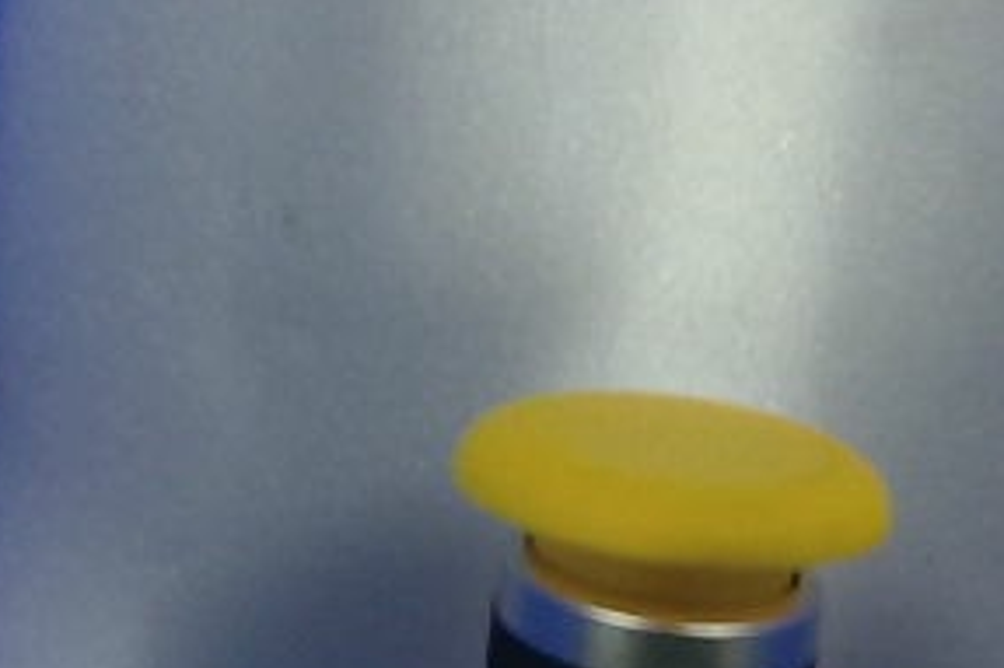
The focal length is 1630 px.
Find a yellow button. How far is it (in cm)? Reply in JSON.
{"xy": [676, 505], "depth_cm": 14.9}
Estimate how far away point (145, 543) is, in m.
0.18
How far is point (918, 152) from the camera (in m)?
0.18
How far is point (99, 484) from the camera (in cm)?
18.4
